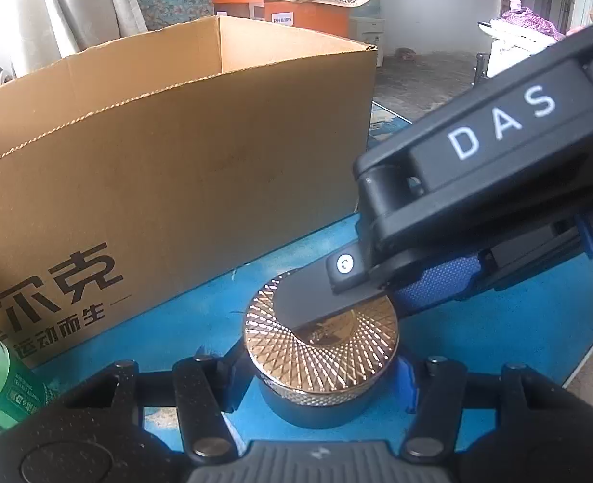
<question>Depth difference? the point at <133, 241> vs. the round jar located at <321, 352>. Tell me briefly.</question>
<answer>That's about 4.2 cm.</answer>
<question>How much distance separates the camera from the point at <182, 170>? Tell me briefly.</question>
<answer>Approximately 15.0 cm.</answer>
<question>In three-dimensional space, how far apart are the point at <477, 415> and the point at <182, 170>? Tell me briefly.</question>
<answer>I get 17.4 cm.</answer>
